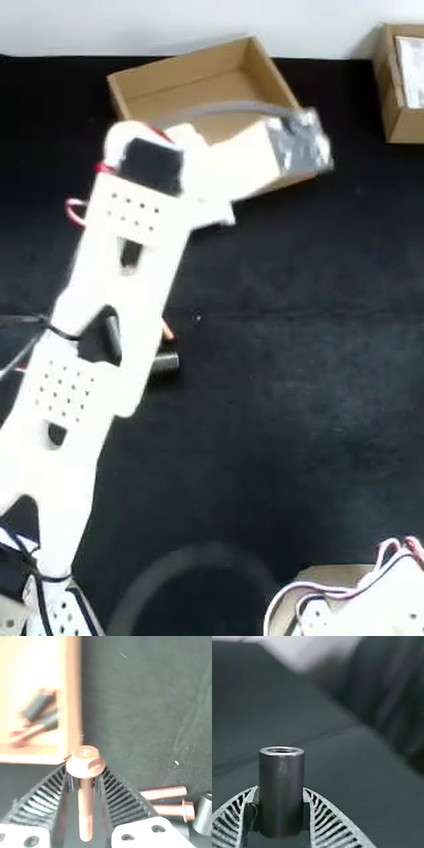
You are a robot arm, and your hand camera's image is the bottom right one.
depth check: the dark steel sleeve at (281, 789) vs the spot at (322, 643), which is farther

spot at (322, 643)

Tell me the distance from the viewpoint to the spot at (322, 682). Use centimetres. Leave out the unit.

88.7

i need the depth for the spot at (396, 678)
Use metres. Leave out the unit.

0.749

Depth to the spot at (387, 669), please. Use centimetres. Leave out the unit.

70.9

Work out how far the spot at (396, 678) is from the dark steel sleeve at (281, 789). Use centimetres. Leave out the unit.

69.2

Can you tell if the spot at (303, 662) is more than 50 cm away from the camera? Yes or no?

yes

